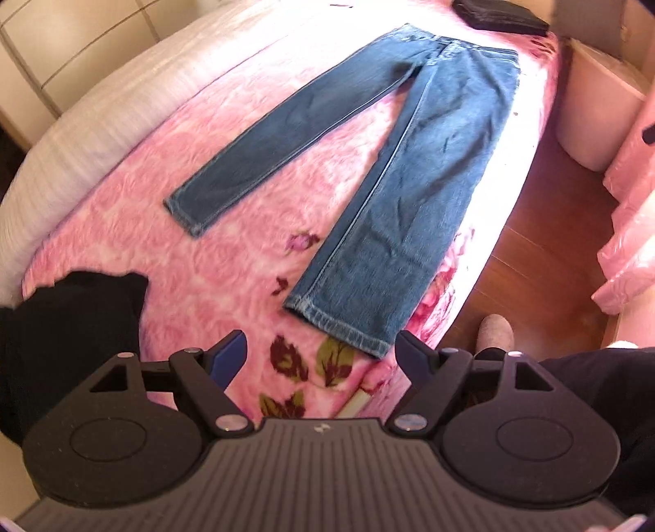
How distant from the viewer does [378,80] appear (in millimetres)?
612

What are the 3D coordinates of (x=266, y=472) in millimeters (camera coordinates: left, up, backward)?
(11, -38, -47)

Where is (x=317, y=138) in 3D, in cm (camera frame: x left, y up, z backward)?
(1.8, 25.7, -55.2)

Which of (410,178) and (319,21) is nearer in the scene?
(410,178)

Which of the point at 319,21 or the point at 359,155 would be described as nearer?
the point at 359,155

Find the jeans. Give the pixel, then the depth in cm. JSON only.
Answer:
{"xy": [393, 172], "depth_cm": 47.4}

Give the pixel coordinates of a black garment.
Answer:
[70, 327]

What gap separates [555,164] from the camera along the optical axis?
3.551 ft

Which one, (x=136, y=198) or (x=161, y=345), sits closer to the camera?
(x=161, y=345)

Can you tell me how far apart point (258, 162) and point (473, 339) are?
0.82 metres

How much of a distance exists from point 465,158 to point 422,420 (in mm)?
515

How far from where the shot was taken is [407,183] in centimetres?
46.1

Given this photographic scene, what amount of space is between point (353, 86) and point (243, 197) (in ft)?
1.25

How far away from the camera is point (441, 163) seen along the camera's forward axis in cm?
47.1

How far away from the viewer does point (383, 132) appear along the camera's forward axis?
535 mm

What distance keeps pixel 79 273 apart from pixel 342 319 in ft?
1.77

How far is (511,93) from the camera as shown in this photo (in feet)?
1.75

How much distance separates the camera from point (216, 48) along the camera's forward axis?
71.9 cm

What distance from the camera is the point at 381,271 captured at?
0.40m
